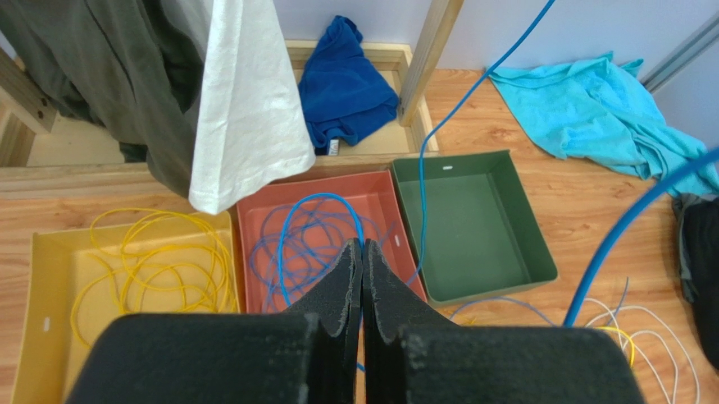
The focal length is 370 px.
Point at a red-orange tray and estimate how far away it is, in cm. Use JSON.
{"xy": [375, 196], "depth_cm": 53.4}
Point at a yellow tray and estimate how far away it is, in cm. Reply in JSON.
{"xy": [51, 278], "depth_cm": 39.0}
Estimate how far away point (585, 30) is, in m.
0.64
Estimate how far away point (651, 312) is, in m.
0.53
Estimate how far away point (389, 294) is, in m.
0.09
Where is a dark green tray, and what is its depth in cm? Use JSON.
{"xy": [473, 227], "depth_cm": 54.3}
